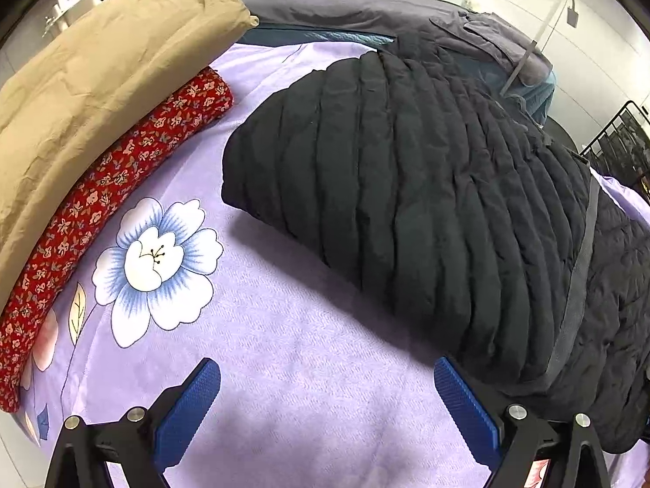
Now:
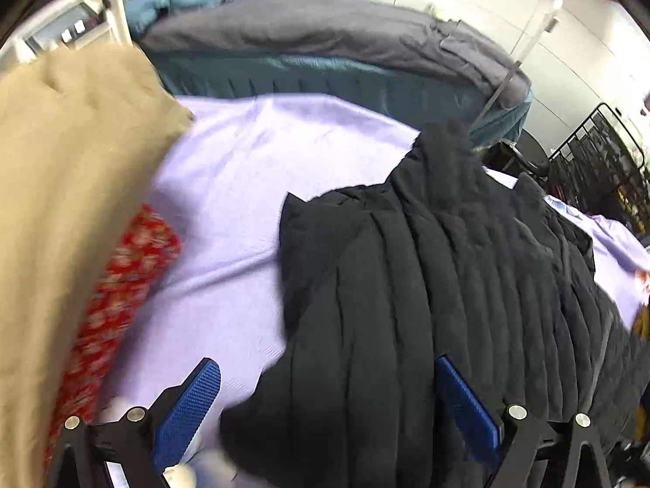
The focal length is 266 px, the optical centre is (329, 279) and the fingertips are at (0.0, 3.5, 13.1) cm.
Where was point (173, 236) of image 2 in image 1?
[229, 93]
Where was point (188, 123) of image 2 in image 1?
[252, 20]
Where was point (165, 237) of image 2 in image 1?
[224, 90]
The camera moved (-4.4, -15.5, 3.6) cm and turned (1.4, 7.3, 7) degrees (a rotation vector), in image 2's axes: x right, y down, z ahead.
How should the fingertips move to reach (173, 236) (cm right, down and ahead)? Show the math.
In image 1: (229, 93)
Lens distortion: too large to triangulate
Depth ≈ 18.3 cm
Right of the camera ≈ -12.3 cm
Down from the camera ≈ -3.5 cm
Offset = (right, down, depth) - fingertips = (-12.3, -3.5, 18.3) - (0.0, 3.5, 13.1) = (-12.3, -7.0, 5.2) cm
Would the fingertips close on that exact spot? no
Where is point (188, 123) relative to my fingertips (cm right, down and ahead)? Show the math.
In image 1: (252, 20)
Lens distortion: too large to triangulate
Depth ≈ 13.6 cm
Right of the camera ≈ -9.4 cm
Down from the camera ≈ -10.4 cm
Offset = (right, down, depth) - fingertips = (-9.4, -10.4, 13.6) - (0.0, 3.5, 13.1) = (-9.4, -13.9, 0.5) cm
Would the fingertips close on that exact spot? no
